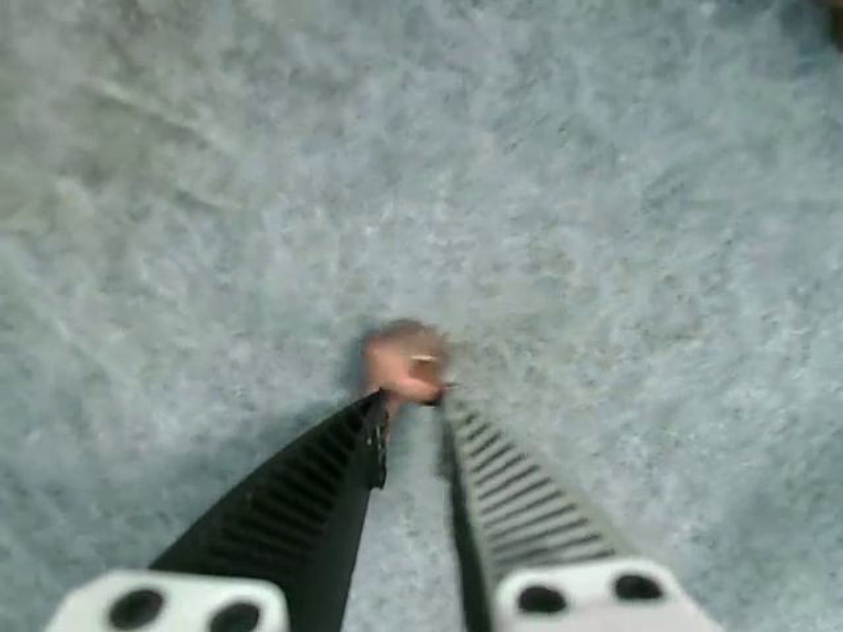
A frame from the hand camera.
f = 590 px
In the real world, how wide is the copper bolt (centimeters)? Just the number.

1.9

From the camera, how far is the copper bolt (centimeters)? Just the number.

11.9

